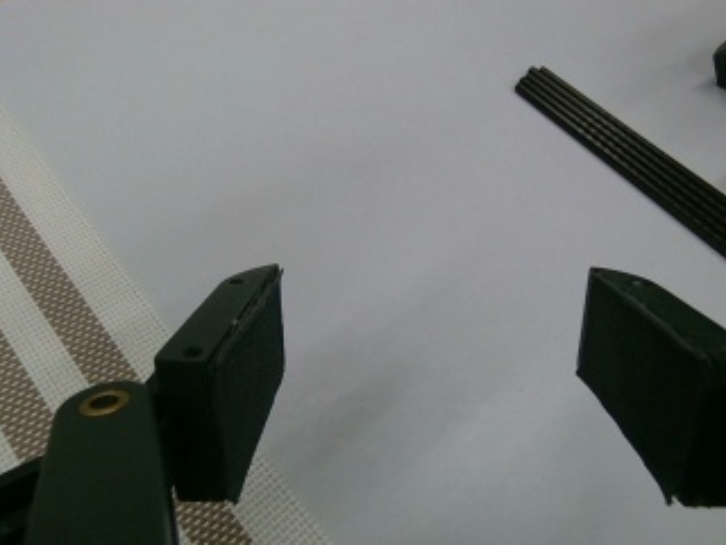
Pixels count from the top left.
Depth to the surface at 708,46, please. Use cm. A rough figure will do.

I'd estimate 27 cm.

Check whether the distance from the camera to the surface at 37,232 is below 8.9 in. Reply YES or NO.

YES

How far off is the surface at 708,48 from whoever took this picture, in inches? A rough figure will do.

I'd say 10 in.

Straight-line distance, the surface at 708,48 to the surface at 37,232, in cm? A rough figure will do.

They're about 34 cm apart.

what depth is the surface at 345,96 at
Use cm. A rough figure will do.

The surface at 345,96 sits about 21 cm away.

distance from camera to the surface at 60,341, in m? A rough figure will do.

About 0.15 m.

